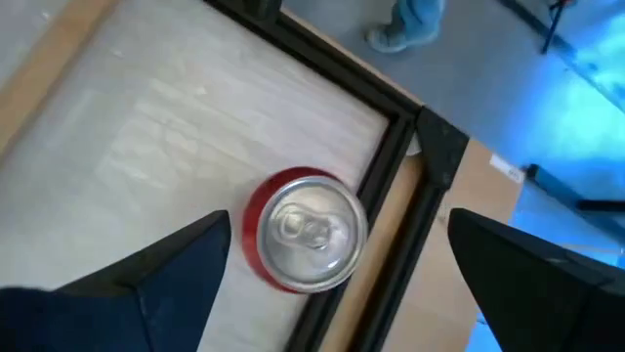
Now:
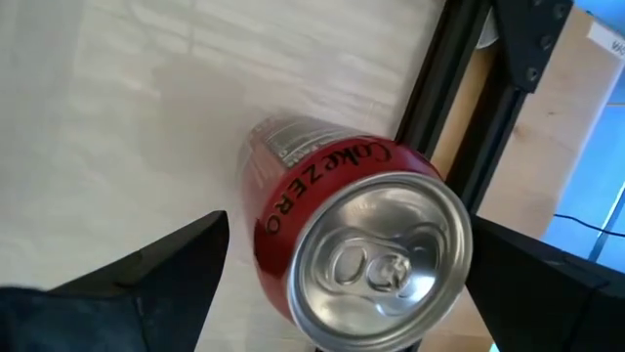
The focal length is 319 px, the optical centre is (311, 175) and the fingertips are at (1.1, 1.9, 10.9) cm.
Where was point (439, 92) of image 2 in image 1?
[380, 178]
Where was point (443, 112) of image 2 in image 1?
[383, 196]
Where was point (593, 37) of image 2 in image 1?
[494, 164]
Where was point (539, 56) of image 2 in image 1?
[450, 167]
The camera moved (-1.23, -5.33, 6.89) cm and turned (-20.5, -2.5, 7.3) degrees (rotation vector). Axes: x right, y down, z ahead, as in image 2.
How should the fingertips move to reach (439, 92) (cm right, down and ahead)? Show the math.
Match in image 1: (380, 178)
Lens distortion: small
Corrected for the turn = (380, 178) rotated by (20.5, 2.5, -7.3) degrees = (392, 48)
Parallax in x = 392 - 439 = -47 px
Pixels from centre = 392 - 311 = 81 px
Depth = (focal length × move right - pixels from centre × move ahead) / parallax = (319 × (-1.23) - 81 × 6.89) / (-47) = (-392.37 - 558.09) / (-47) = -950.46 / (-47) = 20.2 cm
Right of the camera = (x - centre x) × depth / focal length = (439 - 311) × 20.2 / 319 = 8.1 cm
Down from the camera = (y - centre y) × depth / focal length = (92 - 175) × 20.2 / 319 = -5.3 cm
From the fingertips = (right, down, depth) - fingertips = (8.1, -5.3, 20.2) - (1.1, 1.9, 10.9) = (7.0, -7.2, 9.3) cm
Is that point where the fingertips would close? no
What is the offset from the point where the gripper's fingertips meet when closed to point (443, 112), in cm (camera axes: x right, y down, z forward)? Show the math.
Match in image 1: (383, 196)
Lens distortion: small
Corrected for the turn = (383, 196) rotated by (20.5, 2.5, -7.3) degrees = (396, 68)
Parallax in x = 396 - 443 = -47 px
Pixels from centre = 396 - 311 = 85 px
Depth = (focal length × move right - pixels from centre × move ahead) / parallax = (319 × (-1.23) - 85 × 6.89) / (-47) = (-392.37 - 585.65) / (-47) = -978.02 / (-47) = 20.8 cm
Right of the camera = (x - centre x) × depth / focal length = (443 - 311) × 20.8 / 319 = 8.6 cm
Down from the camera = (y - centre y) × depth / focal length = (112 - 175) × 20.8 / 319 = -4.1 cm
From the fingertips = (right, down, depth) - fingertips = (8.6, -4.1, 20.8) - (1.1, 1.9, 10.9) = (7.5, -6.0, 9.9) cm
Is that point where the fingertips would close? no
